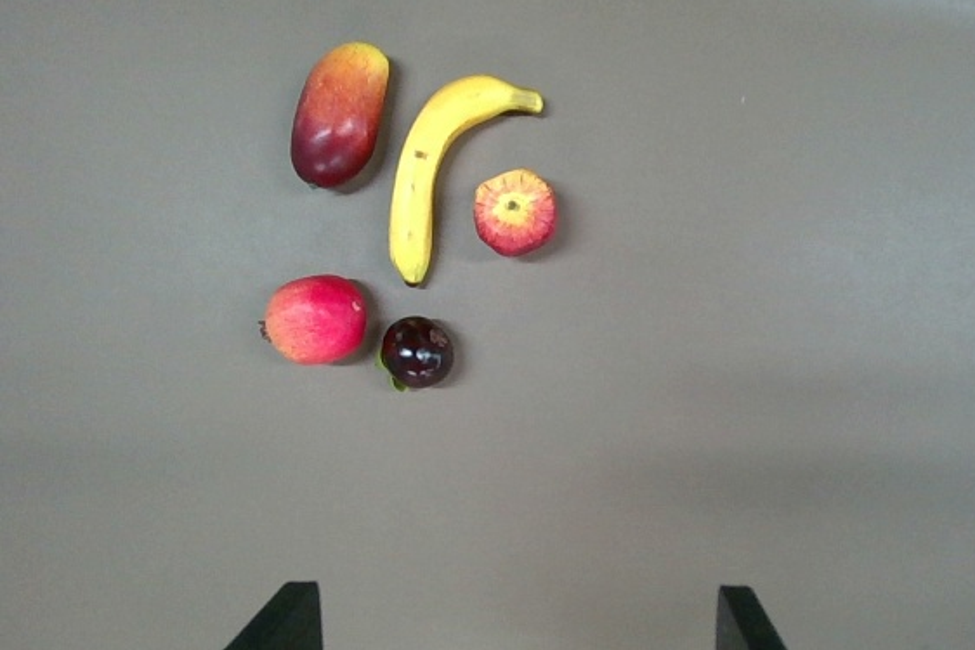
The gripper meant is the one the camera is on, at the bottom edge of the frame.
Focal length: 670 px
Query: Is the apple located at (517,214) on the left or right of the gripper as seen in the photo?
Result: My answer: left.
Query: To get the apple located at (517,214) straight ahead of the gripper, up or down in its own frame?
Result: The gripper should go up.
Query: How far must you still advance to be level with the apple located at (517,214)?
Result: Looks like 0.371 metres.
